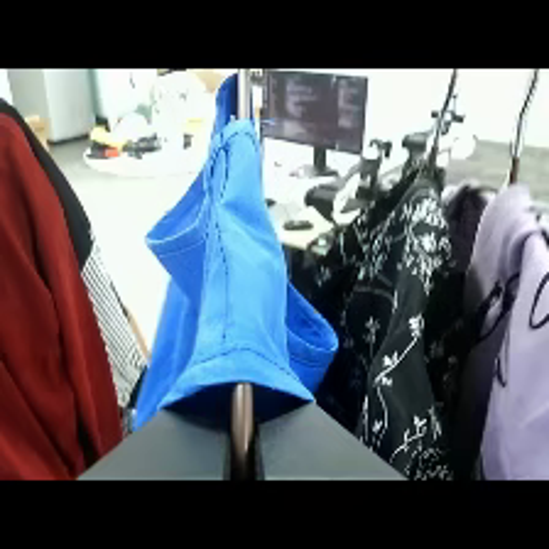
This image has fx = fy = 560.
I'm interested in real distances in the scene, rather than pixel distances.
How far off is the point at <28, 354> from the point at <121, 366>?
That's roughly 33.1 centimeters.
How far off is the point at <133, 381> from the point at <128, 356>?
That's roughly 4.7 centimeters.
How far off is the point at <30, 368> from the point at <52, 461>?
That's roughly 12.3 centimeters.
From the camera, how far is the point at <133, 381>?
Close to 105.1 centimeters.
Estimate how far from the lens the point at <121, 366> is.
Maybe 103.7 centimeters.
